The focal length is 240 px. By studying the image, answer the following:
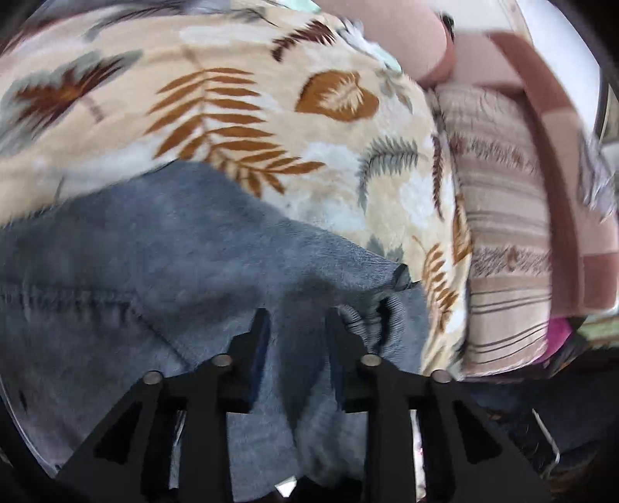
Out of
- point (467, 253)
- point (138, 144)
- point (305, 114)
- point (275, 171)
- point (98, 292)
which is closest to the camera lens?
point (98, 292)

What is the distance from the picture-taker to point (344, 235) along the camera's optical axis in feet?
0.70

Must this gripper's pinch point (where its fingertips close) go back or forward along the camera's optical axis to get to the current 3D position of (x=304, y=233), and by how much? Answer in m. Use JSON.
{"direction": "forward", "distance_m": 0.032}

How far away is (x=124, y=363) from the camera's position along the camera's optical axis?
0.294 feet

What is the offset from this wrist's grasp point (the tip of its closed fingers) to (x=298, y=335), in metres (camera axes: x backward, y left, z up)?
(-0.022, -0.001, -0.020)

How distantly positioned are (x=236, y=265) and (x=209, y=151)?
9.4cm

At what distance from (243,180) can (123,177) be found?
0.09m

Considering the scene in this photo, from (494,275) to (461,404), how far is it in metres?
0.47

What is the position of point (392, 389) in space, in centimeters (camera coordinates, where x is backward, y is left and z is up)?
(-6.2, -3.0, -4.3)

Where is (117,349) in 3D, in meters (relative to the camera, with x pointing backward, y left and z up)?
(-0.089, 0.093, -0.050)

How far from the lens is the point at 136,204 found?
0.347 ft

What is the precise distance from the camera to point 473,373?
352 mm

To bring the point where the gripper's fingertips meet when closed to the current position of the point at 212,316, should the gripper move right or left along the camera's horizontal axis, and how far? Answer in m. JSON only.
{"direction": "left", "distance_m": 0.048}

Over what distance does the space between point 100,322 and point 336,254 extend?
16.0cm

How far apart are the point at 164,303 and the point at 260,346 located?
0.193ft

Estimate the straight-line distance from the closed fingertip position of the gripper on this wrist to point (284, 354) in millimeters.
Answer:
37

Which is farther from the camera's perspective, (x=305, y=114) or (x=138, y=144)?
(x=305, y=114)

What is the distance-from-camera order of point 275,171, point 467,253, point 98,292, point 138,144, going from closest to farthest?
point 98,292 < point 138,144 < point 275,171 < point 467,253

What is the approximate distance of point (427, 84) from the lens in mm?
477

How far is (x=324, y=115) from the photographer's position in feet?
0.78

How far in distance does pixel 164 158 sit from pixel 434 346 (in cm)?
39.9

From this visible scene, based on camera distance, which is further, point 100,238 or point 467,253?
point 467,253

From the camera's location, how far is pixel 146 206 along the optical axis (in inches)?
4.30

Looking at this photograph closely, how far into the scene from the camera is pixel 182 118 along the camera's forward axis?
0.492 feet

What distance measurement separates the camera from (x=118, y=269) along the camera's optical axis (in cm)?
9.5

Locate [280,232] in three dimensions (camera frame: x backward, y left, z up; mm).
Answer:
(-153, 11, 13)

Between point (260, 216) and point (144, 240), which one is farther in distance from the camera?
point (260, 216)
